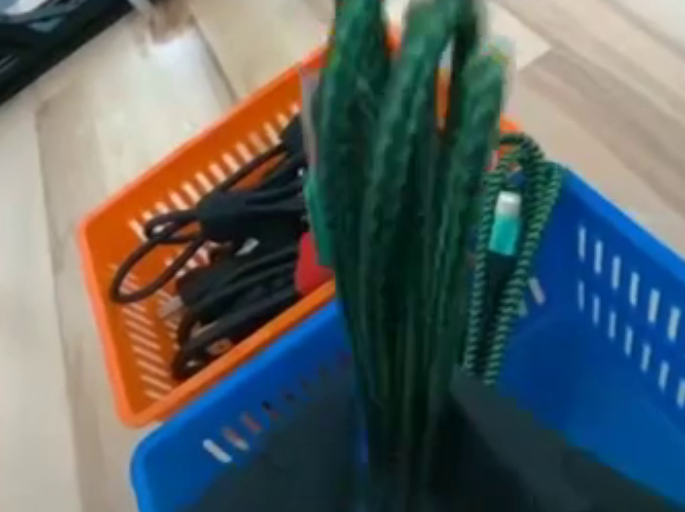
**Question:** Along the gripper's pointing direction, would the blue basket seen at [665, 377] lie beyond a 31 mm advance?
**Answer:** Yep.

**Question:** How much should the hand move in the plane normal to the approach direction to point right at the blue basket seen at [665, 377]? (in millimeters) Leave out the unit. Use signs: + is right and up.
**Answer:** 82, -34

